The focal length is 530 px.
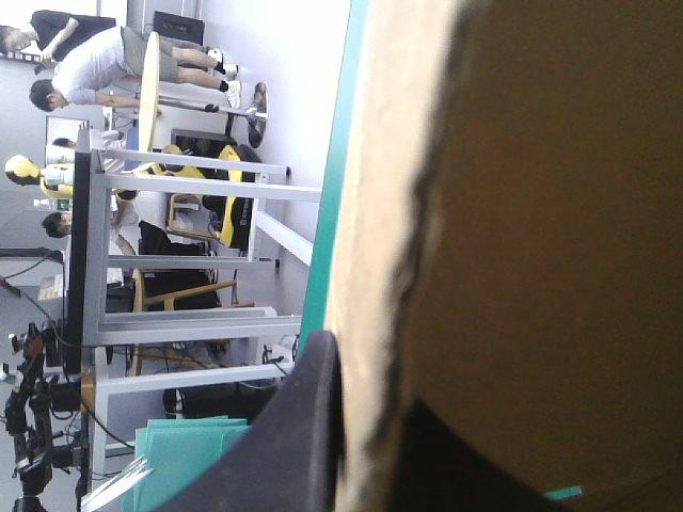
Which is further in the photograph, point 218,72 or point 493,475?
point 218,72

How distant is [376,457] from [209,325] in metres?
2.344

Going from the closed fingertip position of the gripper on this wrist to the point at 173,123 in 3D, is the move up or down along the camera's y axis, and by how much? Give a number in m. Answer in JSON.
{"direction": "up", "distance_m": 0.812}

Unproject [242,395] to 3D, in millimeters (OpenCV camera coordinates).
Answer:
(-462, 809, 2587)

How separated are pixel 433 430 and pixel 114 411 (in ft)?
8.437

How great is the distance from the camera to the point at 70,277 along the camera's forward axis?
1.927 metres

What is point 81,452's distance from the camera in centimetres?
230.2

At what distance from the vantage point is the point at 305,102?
9.639 ft

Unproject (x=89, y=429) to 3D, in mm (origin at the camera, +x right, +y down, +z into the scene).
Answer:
(-1019, 821, 2190)

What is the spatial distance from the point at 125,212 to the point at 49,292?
169.7 centimetres

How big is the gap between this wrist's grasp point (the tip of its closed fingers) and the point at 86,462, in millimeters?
2560

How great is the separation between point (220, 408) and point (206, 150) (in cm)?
207.8

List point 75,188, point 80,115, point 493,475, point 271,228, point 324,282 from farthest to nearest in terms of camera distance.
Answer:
1. point 80,115
2. point 271,228
3. point 75,188
4. point 324,282
5. point 493,475

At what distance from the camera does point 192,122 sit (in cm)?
391.8

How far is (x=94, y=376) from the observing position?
6.983 ft

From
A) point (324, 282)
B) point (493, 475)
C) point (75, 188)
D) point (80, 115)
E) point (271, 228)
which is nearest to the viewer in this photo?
point (493, 475)

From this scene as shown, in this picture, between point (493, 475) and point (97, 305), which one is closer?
point (493, 475)

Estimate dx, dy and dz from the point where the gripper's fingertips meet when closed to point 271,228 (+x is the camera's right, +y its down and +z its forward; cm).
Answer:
(-38.5, -3.8, 294.6)

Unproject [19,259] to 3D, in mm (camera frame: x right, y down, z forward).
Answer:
(-1336, 126, 2245)

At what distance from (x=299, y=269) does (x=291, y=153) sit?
0.685 meters

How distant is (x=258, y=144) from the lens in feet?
11.872

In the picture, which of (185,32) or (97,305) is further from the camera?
(185,32)

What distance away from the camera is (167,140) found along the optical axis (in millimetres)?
3873

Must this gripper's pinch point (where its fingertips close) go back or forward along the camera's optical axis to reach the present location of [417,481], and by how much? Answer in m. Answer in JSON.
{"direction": "back", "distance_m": 0.057}

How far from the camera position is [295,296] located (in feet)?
10.070

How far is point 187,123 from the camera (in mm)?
3906
